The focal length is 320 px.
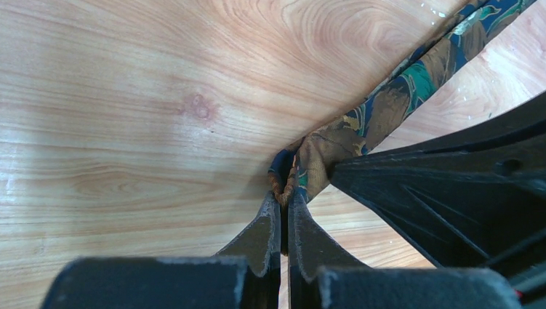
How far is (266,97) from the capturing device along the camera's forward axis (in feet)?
0.503

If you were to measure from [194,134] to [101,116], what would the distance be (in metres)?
0.035

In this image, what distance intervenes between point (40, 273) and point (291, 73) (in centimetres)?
13.2

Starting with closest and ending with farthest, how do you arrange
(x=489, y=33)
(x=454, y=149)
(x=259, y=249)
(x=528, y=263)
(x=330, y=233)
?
(x=259, y=249) < (x=528, y=263) < (x=454, y=149) < (x=330, y=233) < (x=489, y=33)

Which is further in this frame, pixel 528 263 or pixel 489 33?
pixel 489 33

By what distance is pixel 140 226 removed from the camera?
0.129 meters

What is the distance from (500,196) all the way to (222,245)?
0.406 feet

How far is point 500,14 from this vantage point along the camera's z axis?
0.231 metres

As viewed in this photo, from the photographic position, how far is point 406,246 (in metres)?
0.248

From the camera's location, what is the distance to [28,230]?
0.109 metres

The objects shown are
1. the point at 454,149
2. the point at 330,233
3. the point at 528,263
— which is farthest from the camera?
the point at 330,233

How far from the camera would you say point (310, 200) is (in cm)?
16.6

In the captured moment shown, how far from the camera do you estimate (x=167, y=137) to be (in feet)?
0.428

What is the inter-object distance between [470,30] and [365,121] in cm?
11.9

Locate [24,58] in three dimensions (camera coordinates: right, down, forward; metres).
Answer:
(-0.078, -0.030, 0.102)

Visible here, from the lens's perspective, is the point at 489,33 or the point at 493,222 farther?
the point at 489,33

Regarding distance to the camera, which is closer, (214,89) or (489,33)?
(214,89)

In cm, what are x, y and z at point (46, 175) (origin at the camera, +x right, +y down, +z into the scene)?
(-7.7, 0.7, 11.0)

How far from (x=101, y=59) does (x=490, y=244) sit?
0.171 meters

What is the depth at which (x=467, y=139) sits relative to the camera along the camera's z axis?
133 millimetres

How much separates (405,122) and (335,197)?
0.080m

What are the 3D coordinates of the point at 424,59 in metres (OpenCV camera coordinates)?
(0.102, -0.064, 0.208)

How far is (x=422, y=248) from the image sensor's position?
150mm
